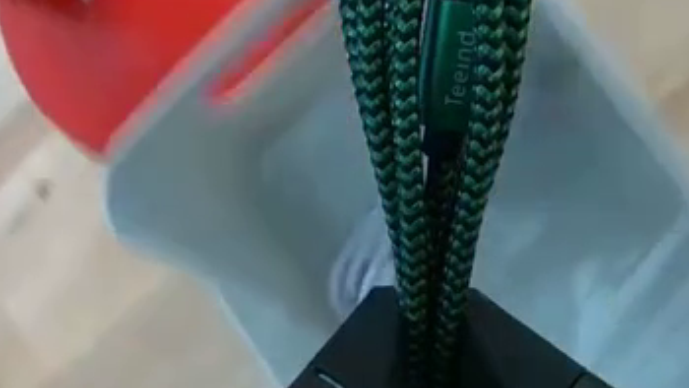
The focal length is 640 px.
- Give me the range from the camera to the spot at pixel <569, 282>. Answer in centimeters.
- Roughly 21.9 centimeters from the viewpoint.
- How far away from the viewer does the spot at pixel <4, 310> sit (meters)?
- Approximately 0.337 meters.
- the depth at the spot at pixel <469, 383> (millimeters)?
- 89 millimeters, roughly.
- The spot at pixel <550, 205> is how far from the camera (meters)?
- Roughly 0.217 meters from the viewpoint.
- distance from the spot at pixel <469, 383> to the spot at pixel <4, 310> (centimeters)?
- The distance is about 31.6 centimeters.
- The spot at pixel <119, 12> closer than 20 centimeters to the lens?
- No
